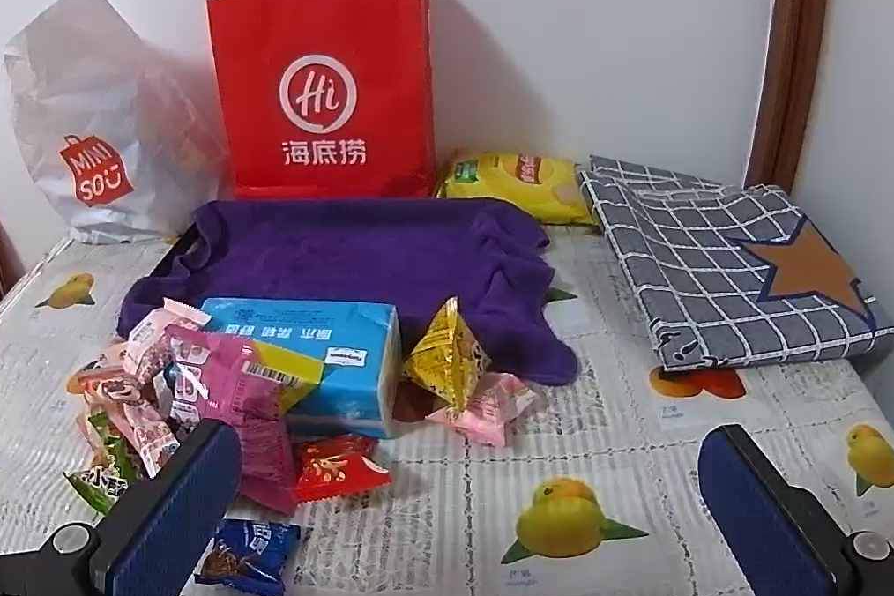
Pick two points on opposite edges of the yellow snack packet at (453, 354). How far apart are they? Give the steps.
True span ≈ 4.5 cm
Edges: (424, 335), (482, 372)
Span in pixels = √((482 − 424)² + (372 − 335)²) = 69 px
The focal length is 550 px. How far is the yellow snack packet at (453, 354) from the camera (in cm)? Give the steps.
Distance from the camera = focal length × true span / span in pixels = 550 × 4.5 / 69 = 35.9 cm
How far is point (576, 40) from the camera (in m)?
0.61
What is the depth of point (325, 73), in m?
0.51
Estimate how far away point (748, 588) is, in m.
0.24
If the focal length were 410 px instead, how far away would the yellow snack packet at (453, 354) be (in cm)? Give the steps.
Distance from the camera = focal length × true span / span in pixels = 410 × 4.5 / 69 = 26.7 cm
